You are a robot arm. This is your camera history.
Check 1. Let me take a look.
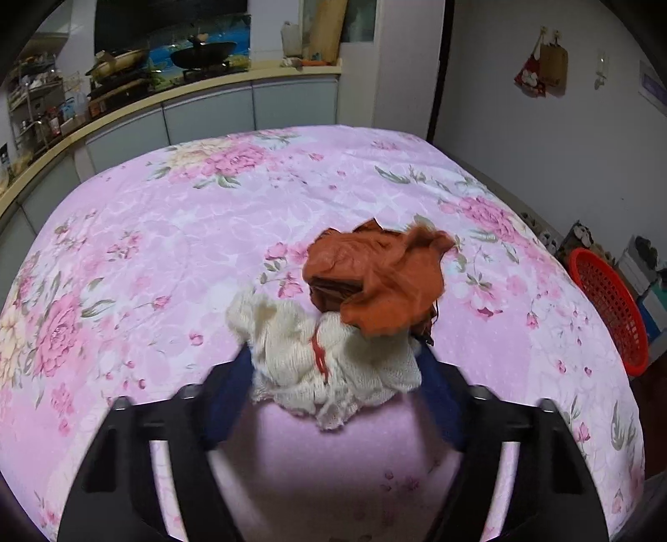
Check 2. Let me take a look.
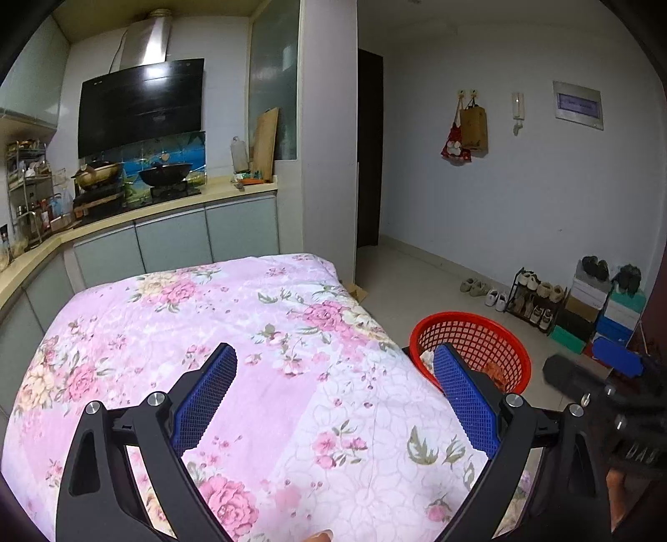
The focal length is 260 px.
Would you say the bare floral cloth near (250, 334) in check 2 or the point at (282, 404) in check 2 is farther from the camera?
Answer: bare floral cloth near (250, 334) in check 2
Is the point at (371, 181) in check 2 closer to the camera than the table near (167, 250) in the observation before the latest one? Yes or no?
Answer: no
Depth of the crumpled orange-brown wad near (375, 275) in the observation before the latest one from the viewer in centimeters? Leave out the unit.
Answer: 7.4
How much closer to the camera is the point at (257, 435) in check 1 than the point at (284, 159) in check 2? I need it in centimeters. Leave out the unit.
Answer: 105.8
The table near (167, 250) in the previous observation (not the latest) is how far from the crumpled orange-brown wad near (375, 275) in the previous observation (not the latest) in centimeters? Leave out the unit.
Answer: 17.6
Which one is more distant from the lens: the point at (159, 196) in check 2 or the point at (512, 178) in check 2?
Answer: point at (512, 178) in check 2
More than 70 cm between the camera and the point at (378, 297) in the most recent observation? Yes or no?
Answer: yes
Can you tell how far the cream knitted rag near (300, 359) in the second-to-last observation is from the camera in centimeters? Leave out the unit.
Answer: 9.8
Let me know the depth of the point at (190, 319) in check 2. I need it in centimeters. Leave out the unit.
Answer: 37.4
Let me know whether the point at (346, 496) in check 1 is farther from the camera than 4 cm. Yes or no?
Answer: yes
